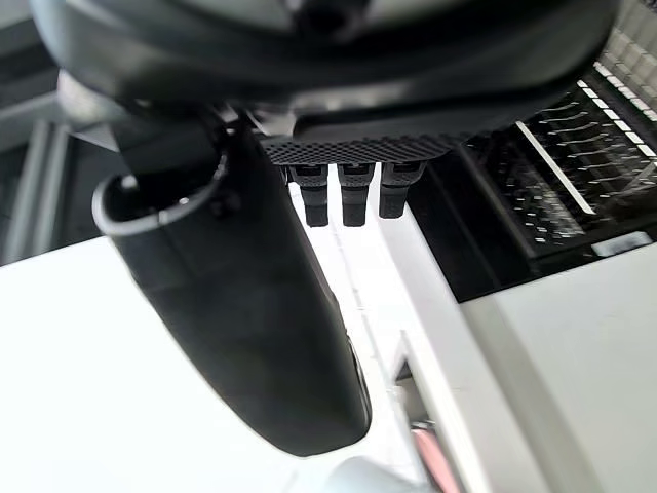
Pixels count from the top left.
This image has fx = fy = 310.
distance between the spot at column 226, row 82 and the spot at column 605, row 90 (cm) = 56.5
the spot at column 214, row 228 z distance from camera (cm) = 5.0
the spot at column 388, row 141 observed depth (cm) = 7.2
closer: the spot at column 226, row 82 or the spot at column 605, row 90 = spot at column 226, row 82
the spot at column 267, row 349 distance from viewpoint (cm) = 6.4
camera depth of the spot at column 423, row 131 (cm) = 6.0
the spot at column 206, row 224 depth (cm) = 4.9
